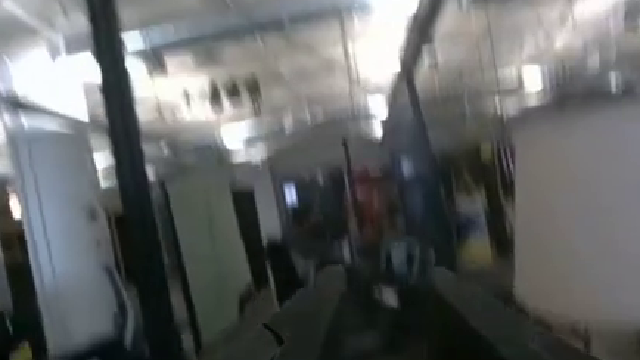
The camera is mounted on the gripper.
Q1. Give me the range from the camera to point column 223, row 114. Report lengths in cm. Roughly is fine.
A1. approx. 470cm

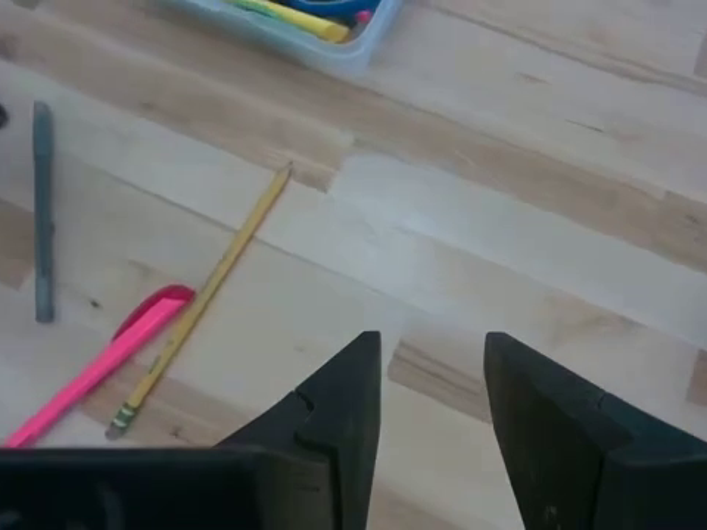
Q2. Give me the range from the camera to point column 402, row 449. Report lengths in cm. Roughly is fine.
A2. approx. 26cm

